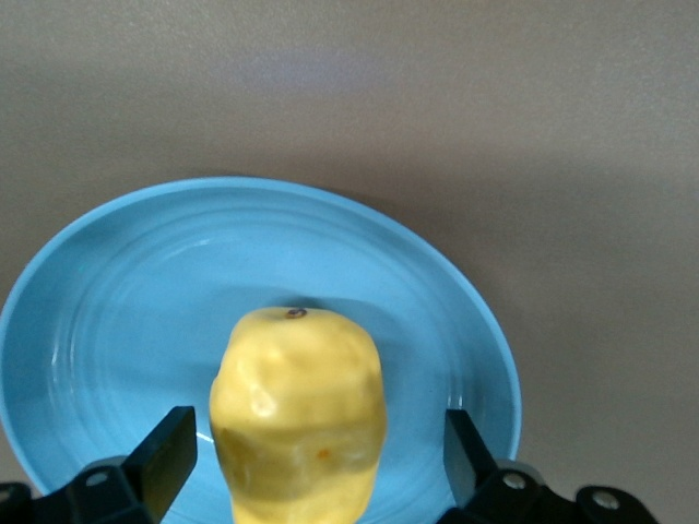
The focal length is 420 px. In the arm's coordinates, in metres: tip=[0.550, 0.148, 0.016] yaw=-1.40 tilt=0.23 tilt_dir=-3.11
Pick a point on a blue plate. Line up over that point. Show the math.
Blue plate: pixel (120, 317)
Spot straight below the gripper: (324, 417)
Offset right in the picture ≈ -0.080 m
Offset up in the picture ≈ 0.038 m
Picture right, in the arm's axes = (cos(yaw), sin(yaw)) = (cos(-1.40), sin(-1.40)) = (0.170, -0.985)
Picture up, in the arm's axes = (-sin(yaw), cos(yaw)) = (0.985, 0.170)
Move = offset right × picture right + offset up × picture up = -0.080 × (0.170, -0.985) + 0.038 × (0.985, 0.170) = (0.024, 0.085) m
New position = tip + move = (0.550, 0.148) + (0.024, 0.085) = (0.574, 0.233) m
Distance to move = √(0.024² + 0.085²) = 0.088 m
Already lined up (within 0.02 m)? 0.088 ≥ 0.02, so no
